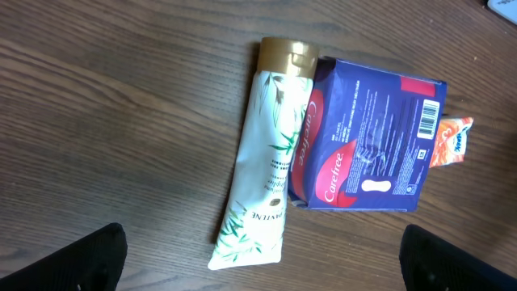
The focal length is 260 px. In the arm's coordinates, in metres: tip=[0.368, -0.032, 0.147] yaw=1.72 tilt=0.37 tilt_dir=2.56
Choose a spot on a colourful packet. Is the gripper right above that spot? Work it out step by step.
Colourful packet: pixel (455, 126)
Going straight down, the gripper lands at: (216, 152)
Gap right in the image ≈ 0.239 m
Gap up in the image ≈ 0.024 m
Image right, in the arm's axes = (cos(yaw), sin(yaw)) = (cos(1.72), sin(1.72)) = (-0.149, 0.989)
Image up, in the arm's axes = (-sin(yaw), cos(yaw)) = (-0.989, -0.149)
Move = gap right × image right + gap up × image up = 0.239 × (-0.149, 0.989) + 0.024 × (-0.989, -0.149) = (-0.059, 0.233) m
New position = tip + move = (0.368, -0.032) + (-0.059, 0.233) = (0.309, 0.201) m
Distance to move = √((-0.059)² + 0.233²) = 0.240 m
Lined up (within 0.02 m)? 0.240 ≥ 0.02, so no
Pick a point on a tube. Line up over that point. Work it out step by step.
Tube: pixel (248, 245)
Going straight down, the gripper lands at: (216, 152)
Gap right in the image ≈ 0.024 m
Gap up in the image ≈ -0.081 m
Image right, in the arm's axes = (cos(yaw), sin(yaw)) = (cos(1.72), sin(1.72)) = (-0.149, 0.989)
Image up, in the arm's axes = (-sin(yaw), cos(yaw)) = (-0.989, -0.149)
Move = gap right × image right + gap up × image up = 0.024 × (-0.149, 0.989) + (-0.081) × (-0.989, -0.149) = (0.077, 0.036) m
New position = tip + move = (0.368, -0.032) + (0.077, 0.036) = (0.445, 0.004) m
Distance to move = √(0.077² + 0.036²) = 0.085 m
Lined up to begin with (within 0.02 m)? 0.085 ≥ 0.02, so no
